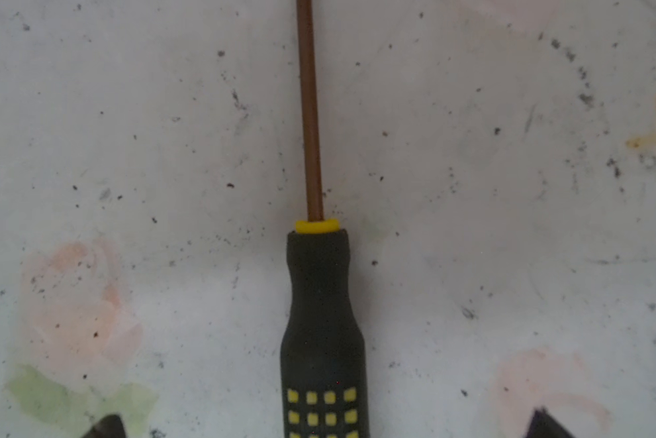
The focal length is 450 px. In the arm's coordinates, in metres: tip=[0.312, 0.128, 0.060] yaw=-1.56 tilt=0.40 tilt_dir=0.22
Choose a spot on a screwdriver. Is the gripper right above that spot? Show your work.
Screwdriver: pixel (321, 350)
Going straight down, the gripper lands at: (337, 366)
Offset right in the picture: about -0.005 m
Offset up in the picture: about 0.004 m
Picture right, in the arm's axes = (cos(yaw), sin(yaw)) = (cos(-1.56), sin(-1.56)) = (0.011, -1.000)
Picture up, in the arm's axes = (-sin(yaw), cos(yaw)) = (1.000, 0.011)
Move = offset right * picture right + offset up * picture up = -0.005 * (0.011, -1.000) + 0.004 * (1.000, 0.011) = (0.004, 0.005) m
Target = tip + move = (0.312, 0.128) + (0.004, 0.005) = (0.316, 0.133) m
Distance to move = sqrt(0.004^2 + 0.005^2) = 0.006 m
Lined up (within 0.02 m)? 0.006 < 0.02, so yes
